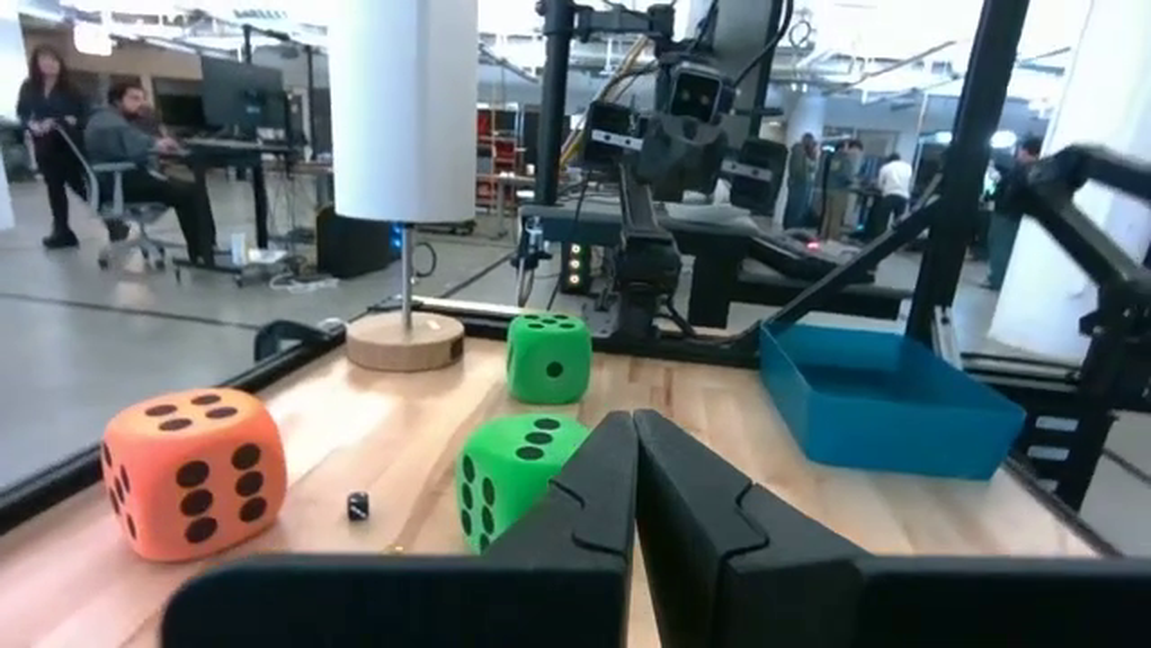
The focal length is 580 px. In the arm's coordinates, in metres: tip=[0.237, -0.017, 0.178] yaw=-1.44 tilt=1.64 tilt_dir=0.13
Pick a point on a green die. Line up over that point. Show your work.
Green die: at (522, 477)
Going straight down, the gripper lands: below the image
Offset right in the image ≈ -0.035 m
Offset up in the image ≈ 0.193 m
Image right, in the arm's axes = (cos(yaw), sin(yaw)) = (cos(-1.44), sin(-1.44)) = (0.130, -0.991)
Image up, in the arm's axes = (-sin(yaw), cos(yaw)) = (0.991, 0.130)
Move = offset right × image right + offset up × image up = -0.035 × (0.130, -0.991) + 0.193 × (0.991, 0.130) = (0.187, 0.060) m
New position = tip + move = (0.237, -0.017) + (0.187, 0.060) = (0.424, 0.043) m
Distance to move = √(0.187² + 0.060²) = 0.196 m
Lined up before the move (within 0.02 m)? 0.196 ≥ 0.02, so no
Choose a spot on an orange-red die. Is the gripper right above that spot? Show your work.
Orange-red die: at (191, 472)
Going straight down, the gripper lands: below the image
Offset right in the image ≈ -0.225 m
Offset up in the image ≈ 0.194 m
Image right, in the arm's axes = (cos(yaw), sin(yaw)) = (cos(-1.44), sin(-1.44)) = (0.130, -0.991)
Image up, in the arm's axes = (-sin(yaw), cos(yaw)) = (0.991, 0.130)
Move = offset right × image right + offset up × image up = -0.225 × (0.130, -0.991) + 0.194 × (0.991, 0.130) = (0.163, 0.248) m
New position = tip + move = (0.237, -0.017) + (0.163, 0.248) = (0.400, 0.231) m
Distance to move = √(0.163² + 0.248²) = 0.297 m
Lined up (within 0.02 m)? 0.297 ≥ 0.02, so no
